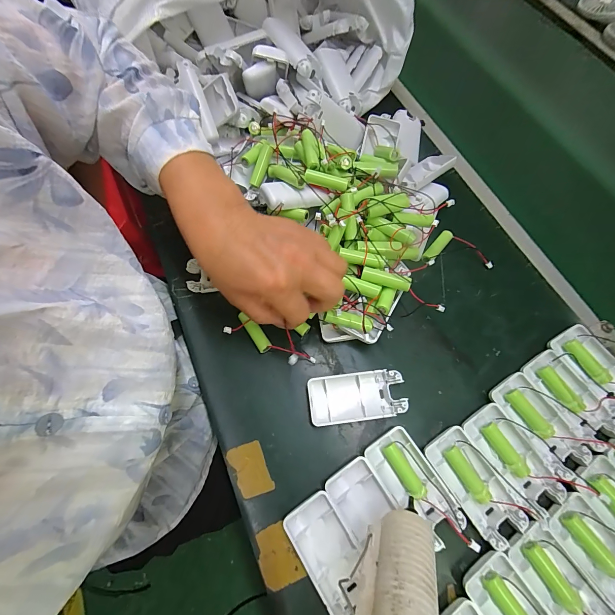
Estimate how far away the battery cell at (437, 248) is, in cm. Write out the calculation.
Endpoints: (450, 231), (425, 261)
Real size ≈ 4.9 cm
Apparent size = √((450 − 425)² + (261 − 231)²) = 39 px
Focal length ≈ 310 px
Depth = focal length × real size ÷ apparent size = 310 × 4.9 ÷ 39 = 38.9 cm
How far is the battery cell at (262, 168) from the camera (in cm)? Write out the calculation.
Endpoints: (269, 144), (253, 188)
Real size ≈ 5.7 cm
Apparent size = √((269 − 253)² + (188 − 144)²) = 47 px
Depth = focal length × real size ÷ apparent size = 310 × 5.7 ÷ 47 = 37.6 cm
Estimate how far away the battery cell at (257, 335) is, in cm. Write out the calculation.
Endpoints: (241, 312), (266, 352)
Real size ≈ 5.1 cm
Apparent size = √((266 − 241)² + (352 − 312)²) = 47 px
Depth = focal length × real size ÷ apparent size = 310 × 5.1 ÷ 47 = 33.6 cm
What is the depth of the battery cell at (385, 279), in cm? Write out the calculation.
Endpoints: (361, 273), (410, 286)
Real size ≈ 5.2 cm
Apparent size = √((410 − 361)² + (286 − 273)²) = 51 px
Depth = focal length × real size ÷ apparent size = 310 × 5.2 ÷ 51 = 31.6 cm
